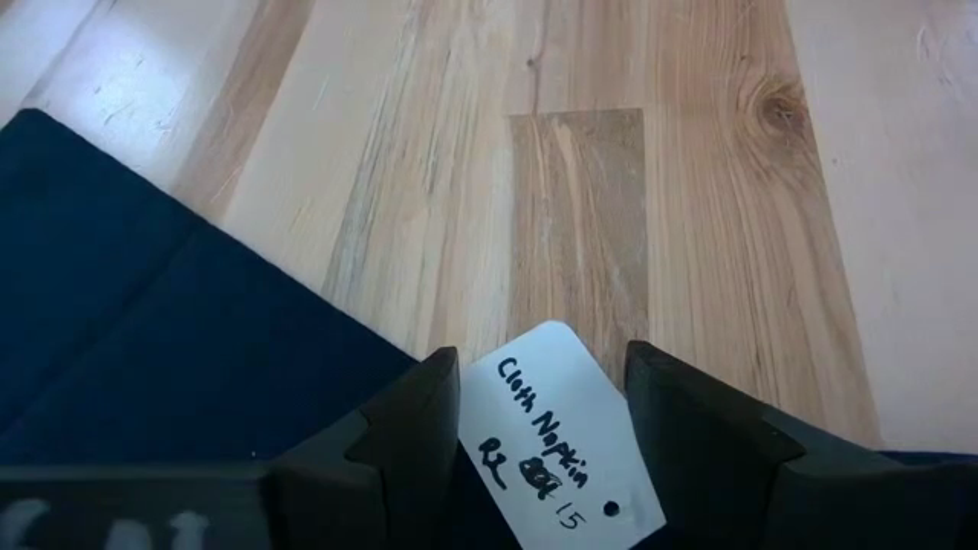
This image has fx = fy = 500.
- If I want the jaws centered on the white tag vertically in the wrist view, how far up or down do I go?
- 0.9 cm down.
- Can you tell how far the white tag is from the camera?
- 10.6 cm.
